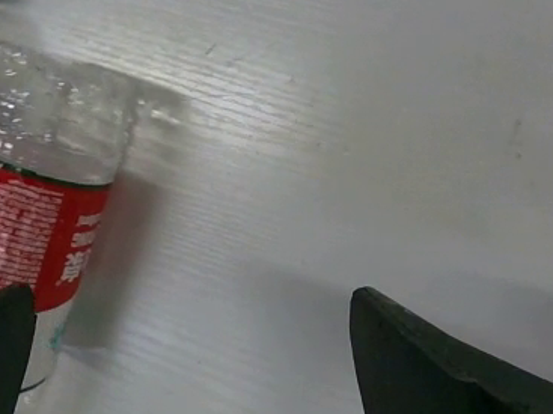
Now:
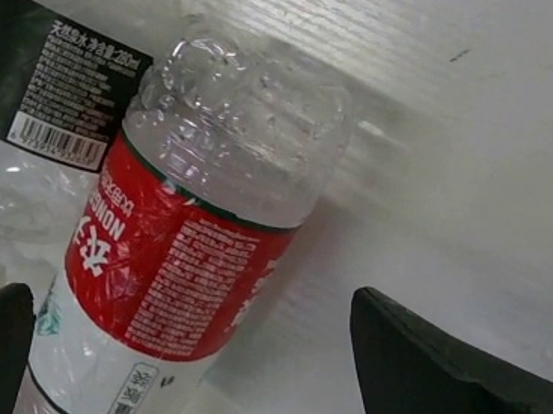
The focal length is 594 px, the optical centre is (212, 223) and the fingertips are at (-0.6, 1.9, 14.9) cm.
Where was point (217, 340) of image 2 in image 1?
[54, 295]
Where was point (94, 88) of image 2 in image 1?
out of view
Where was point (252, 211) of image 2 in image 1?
[50, 169]
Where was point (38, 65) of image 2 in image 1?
out of view
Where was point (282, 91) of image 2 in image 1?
[64, 78]
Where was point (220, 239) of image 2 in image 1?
[29, 195]
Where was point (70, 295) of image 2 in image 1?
out of view
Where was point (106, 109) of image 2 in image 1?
out of view
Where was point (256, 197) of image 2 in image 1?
[54, 160]
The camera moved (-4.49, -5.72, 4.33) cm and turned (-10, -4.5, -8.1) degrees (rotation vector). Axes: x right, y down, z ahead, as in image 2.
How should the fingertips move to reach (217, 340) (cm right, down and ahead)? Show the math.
In image 1: (54, 295)
Lens distortion: small
Corrected for the turn = (54, 295) rotated by (10, 4.5, 8.1) degrees = (102, 172)
Disparity in y = 172 − 340 = -168 px
Pixels from centre = 172 − 223 = -51 px
Depth = (focal length × move down − pixels from centre × move ahead) / disparity = (594 × (-5.72) − (-51) × 4.33) / (-168) = (-3397.68 − (-220.83)) / (-168) = -3176.85 / (-168) = 18.9 cm
Right of the camera = (x − centre x) × depth / focal length = (217 − 212) × 18.9 / 594 = 0.2 cm
Down from the camera = (y − centre y) × depth / focal length = (340 − 223) × 18.9 / 594 = 3.7 cm
From the fingertips = (right, down, depth) − fingertips = (0.2, 3.7, 18.9) − (-0.6, 1.9, 14.9) = (0.8, 1.8, 4.0) cm
Is that point where the fingertips would close? no
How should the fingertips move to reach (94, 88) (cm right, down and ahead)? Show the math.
In image 1: out of view, so can't triangulate
Depth ≈ 18.3 cm
Right of the camera = (x − centre x) × depth / focal length = (94 − 212) × 18.3 / 594 = -3.6 cm
Down from the camera = (y − centre y) × depth / focal length = (88 − 223) × 18.3 / 594 = -4.2 cm
From the fingertips = (right, down, depth) − fingertips = (-3.6, -4.2, 18.3) − (-0.6, 1.9, 14.9) = (-3.0, -6.1, 3.4) cm
Is that point where the fingertips would close? no
